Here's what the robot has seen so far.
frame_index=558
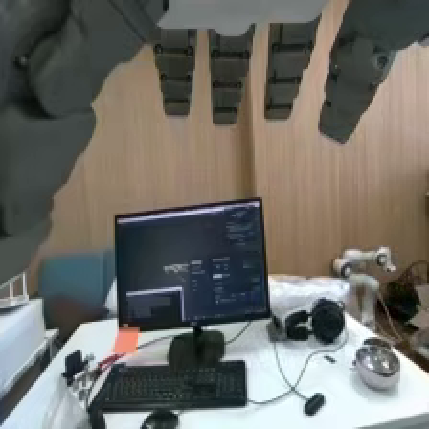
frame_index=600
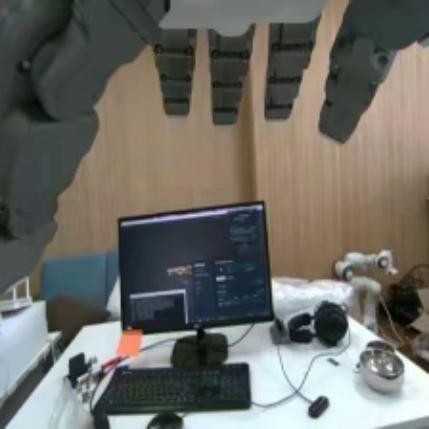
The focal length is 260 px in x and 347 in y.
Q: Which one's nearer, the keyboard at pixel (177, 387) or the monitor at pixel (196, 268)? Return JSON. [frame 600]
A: {"answer": "keyboard"}
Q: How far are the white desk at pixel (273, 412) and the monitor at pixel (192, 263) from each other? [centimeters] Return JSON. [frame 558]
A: {"answer_cm": 43.7}
